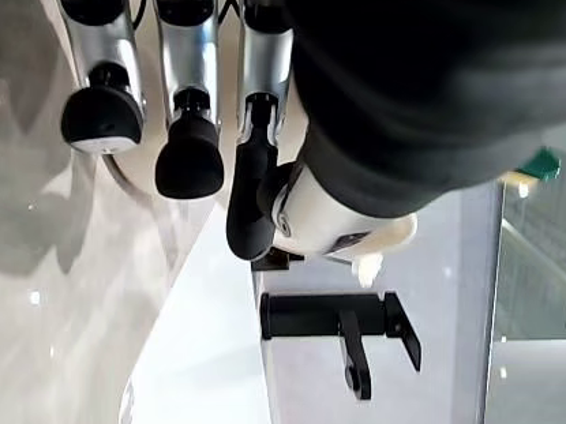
Distance from camera to point (77,62) minus distance to point (377,190): what is it?
Roughly 0.03 m
For the log: distance between point (373,188) and point (77,62)?
Roughly 0.09 m
Point (29,345) is how far from the camera?
Roughly 0.11 m
distance camera point (423,202)
Roughly 0.08 m
Find the real distance, not the image one, between point (29,345) and point (29,202).
Roughly 0.04 m
Order point (55,282) and point (373,188) by distance to the camera: which is closest?
Point (373,188)
